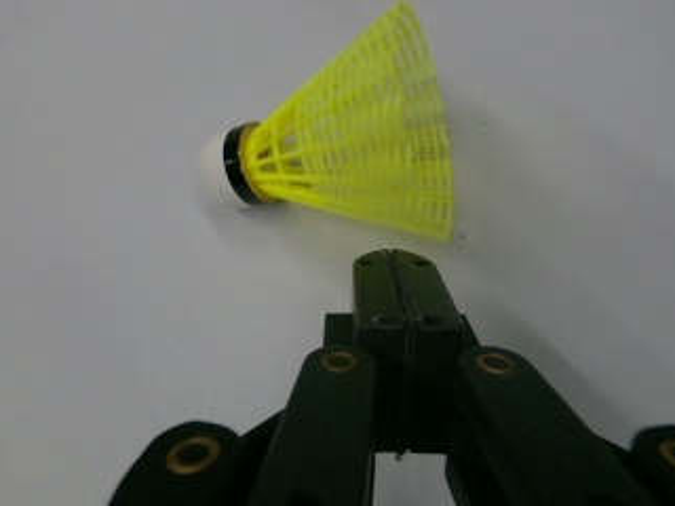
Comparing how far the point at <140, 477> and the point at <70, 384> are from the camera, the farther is the point at <70, 384>.
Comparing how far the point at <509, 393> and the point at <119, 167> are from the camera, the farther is the point at <119, 167>.
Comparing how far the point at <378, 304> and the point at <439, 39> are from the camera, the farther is the point at <439, 39>.
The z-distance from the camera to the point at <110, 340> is 15.2cm.
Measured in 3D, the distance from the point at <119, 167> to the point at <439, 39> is 13.5cm.
